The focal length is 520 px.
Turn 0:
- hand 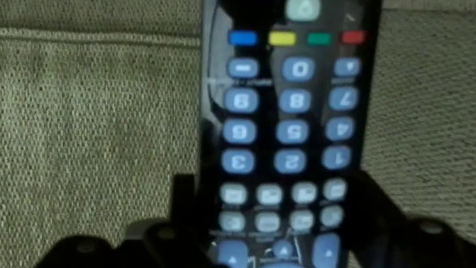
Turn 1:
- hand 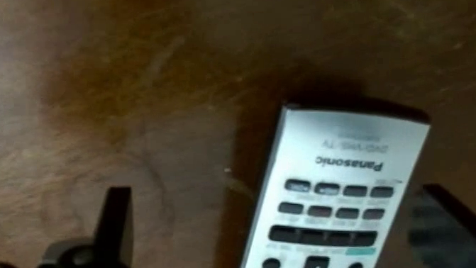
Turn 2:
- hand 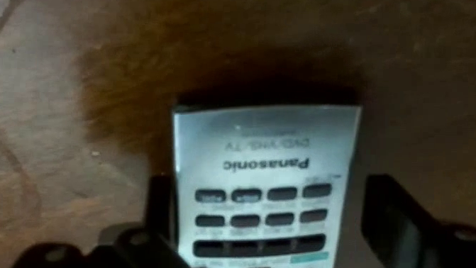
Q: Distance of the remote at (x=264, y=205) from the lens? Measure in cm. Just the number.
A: 16.5
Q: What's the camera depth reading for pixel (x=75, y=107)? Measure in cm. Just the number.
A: 16.1
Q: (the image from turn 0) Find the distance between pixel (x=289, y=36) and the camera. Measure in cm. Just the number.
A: 13.3
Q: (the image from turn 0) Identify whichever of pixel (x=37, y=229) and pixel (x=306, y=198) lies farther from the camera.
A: pixel (x=37, y=229)
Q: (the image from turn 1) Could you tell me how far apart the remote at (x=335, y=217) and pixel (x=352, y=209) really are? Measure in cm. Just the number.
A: 0.6
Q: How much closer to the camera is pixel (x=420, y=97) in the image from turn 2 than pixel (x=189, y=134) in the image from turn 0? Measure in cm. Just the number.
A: 14.2
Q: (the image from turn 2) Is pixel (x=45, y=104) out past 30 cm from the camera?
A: no
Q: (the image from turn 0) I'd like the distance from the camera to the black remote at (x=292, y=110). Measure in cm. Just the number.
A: 14.0
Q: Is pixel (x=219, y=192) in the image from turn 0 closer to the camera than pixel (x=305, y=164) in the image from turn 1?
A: yes
